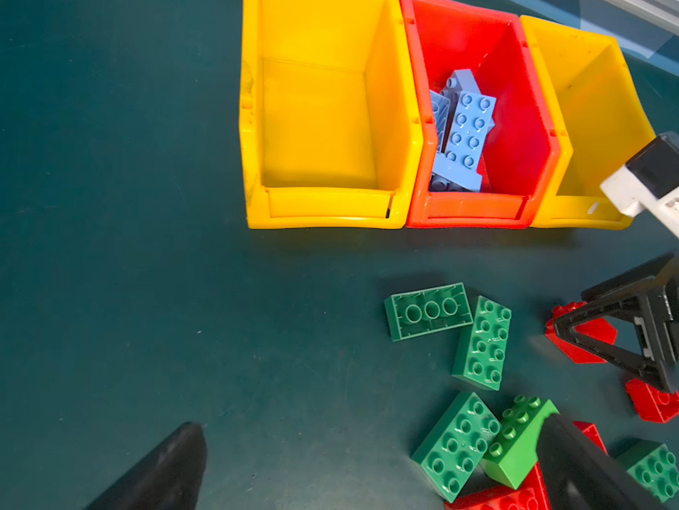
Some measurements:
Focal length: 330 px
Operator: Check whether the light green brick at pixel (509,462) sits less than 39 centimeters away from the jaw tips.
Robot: Yes.
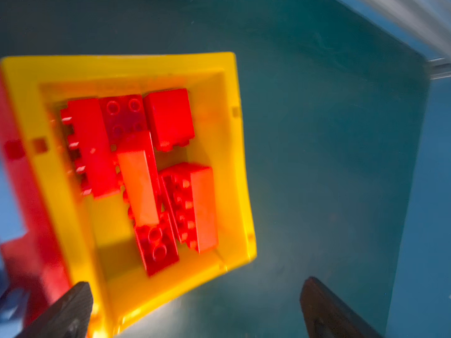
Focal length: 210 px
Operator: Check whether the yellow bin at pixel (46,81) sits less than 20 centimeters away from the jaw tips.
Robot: Yes.
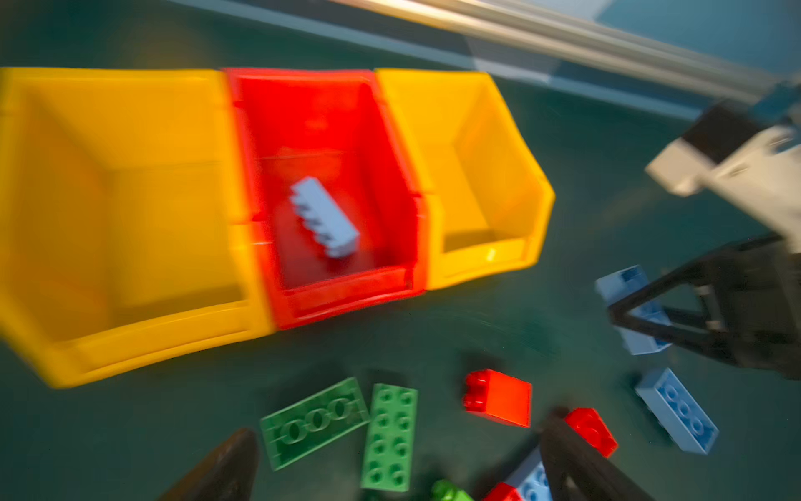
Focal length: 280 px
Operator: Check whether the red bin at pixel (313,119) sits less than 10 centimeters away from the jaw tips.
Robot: No.
